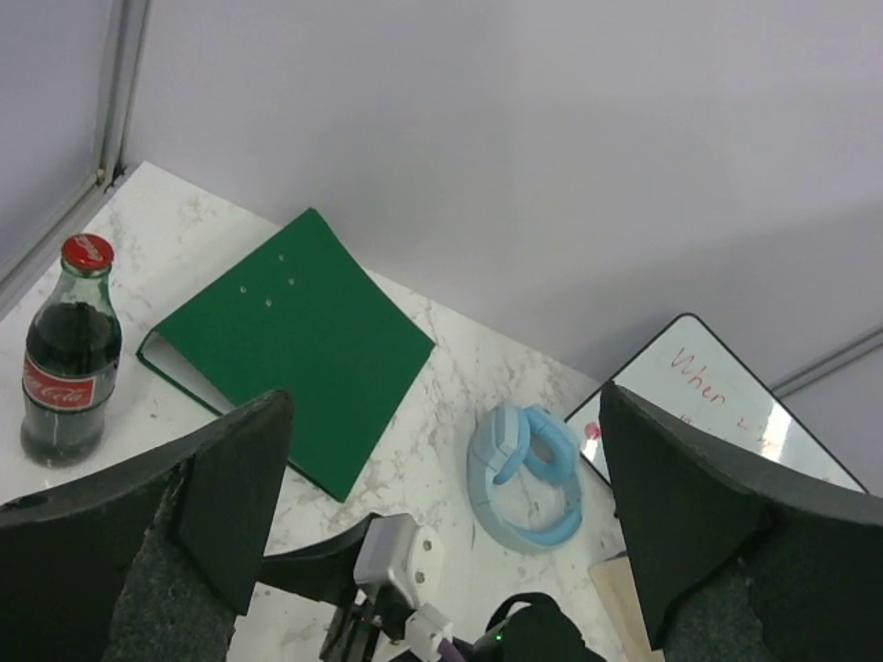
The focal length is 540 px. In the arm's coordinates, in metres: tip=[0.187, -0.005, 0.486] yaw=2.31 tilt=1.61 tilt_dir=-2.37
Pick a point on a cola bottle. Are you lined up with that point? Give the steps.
Cola bottle: at (75, 338)
Spot straight below the gripper: below the image
Error right in the image ≈ -0.142 m
Error up in the image ≈ 0.167 m
Image right, in the arm's axes = (cos(yaw), sin(yaw)) = (cos(2.31), sin(2.31)) = (-0.674, 0.739)
Image up, in the arm's axes = (-sin(yaw), cos(yaw)) = (-0.739, -0.674)
Move = error right × image right + error up × image up = -0.142 × (-0.674, 0.739) + 0.167 × (-0.739, -0.674) = (-0.028, -0.217) m
New position = tip + move = (0.187, -0.005) + (-0.028, -0.217) = (0.159, -0.222) m
Distance to move = √((-0.028)² + (-0.217)²) = 0.219 m
Lined up (within 0.02 m)? 0.219 ≥ 0.02, so no
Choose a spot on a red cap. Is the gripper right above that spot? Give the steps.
Red cap: at (84, 251)
Spot straight below the gripper: below the image
Error right in the image ≈ -0.147 m
Error up in the image ≈ 0.179 m
Image right, in the arm's axes = (cos(yaw), sin(yaw)) = (cos(2.31), sin(2.31)) = (-0.674, 0.739)
Image up, in the arm's axes = (-sin(yaw), cos(yaw)) = (-0.739, -0.674)
Move = error right × image right + error up × image up = -0.147 × (-0.674, 0.739) + 0.179 × (-0.739, -0.674) = (-0.033, -0.229) m
New position = tip + move = (0.187, -0.005) + (-0.033, -0.229) = (0.154, -0.234) m
Distance to move = √((-0.033)² + (-0.229)²) = 0.231 m
Lined up (within 0.02 m)? 0.231 ≥ 0.02, so no
